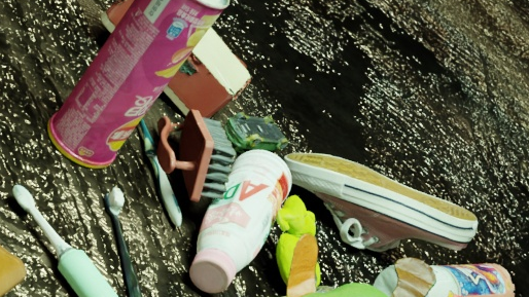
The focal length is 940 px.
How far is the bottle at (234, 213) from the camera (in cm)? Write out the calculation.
Opposite edges: (272, 152), (202, 291)
True span across the line of sight ≈ 15.6 cm
Span in the image = √((272 - 202)² + (291 - 152)²) = 156 px
Distance from the camera = focal length · true span / span in the image = 940 · 15.6 / 156 = 94.0 cm
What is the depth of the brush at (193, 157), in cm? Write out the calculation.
Opposite edges: (196, 110), (196, 202)
True span across the line of sight ≈ 9.4 cm
Span in the image = 202 - 110 = 92 px
Distance from the camera = focal length · true span / span in the image = 940 · 9.4 / 92 = 96.0 cm
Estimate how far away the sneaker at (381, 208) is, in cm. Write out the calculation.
Opposite edges: (284, 158), (472, 238)
True span across the line of sight ≈ 24.2 cm
Span in the image = √((472 - 284)² + (238 - 158)²) = 204 px
Distance from the camera = focal length · true span / span in the image = 940 · 24.2 / 204 = 111.5 cm
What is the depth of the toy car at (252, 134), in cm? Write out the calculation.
Opposite edges: (226, 132), (283, 132)
True span across the line of sight ≈ 6.7 cm
Span in the image = 283 - 226 = 57 px
Distance from the camera = focal length · true span / span in the image = 940 · 6.7 / 57 = 110.5 cm
